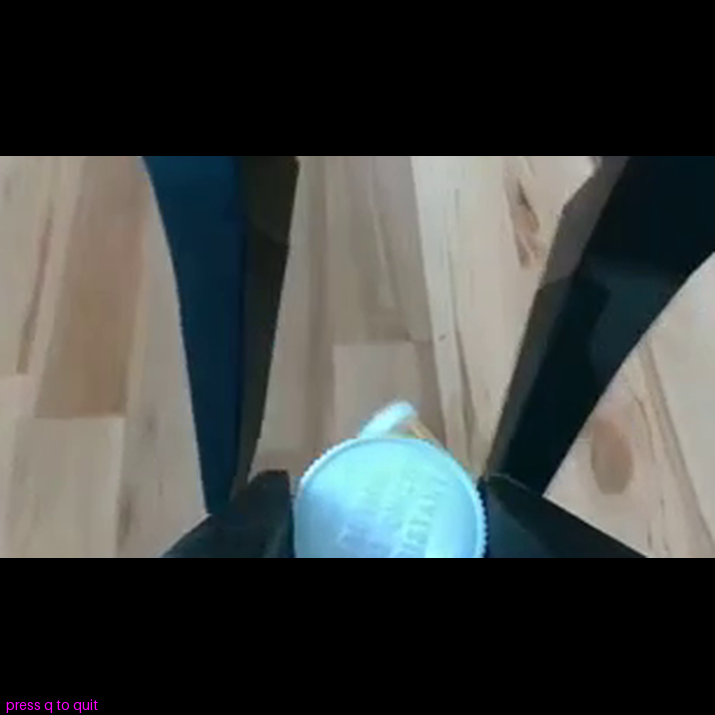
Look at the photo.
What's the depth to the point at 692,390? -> 32 cm
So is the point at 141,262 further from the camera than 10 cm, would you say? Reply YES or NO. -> YES
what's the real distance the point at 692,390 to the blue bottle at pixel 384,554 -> 27 cm
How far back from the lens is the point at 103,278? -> 34 cm
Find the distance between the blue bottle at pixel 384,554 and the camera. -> 9 cm
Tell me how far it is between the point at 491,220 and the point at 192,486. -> 18 cm
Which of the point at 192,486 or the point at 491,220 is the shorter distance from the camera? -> The point at 192,486
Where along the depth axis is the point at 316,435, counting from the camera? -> 30 cm
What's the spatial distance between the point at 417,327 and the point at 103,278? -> 14 cm
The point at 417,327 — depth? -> 33 cm
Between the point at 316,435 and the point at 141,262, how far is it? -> 12 cm
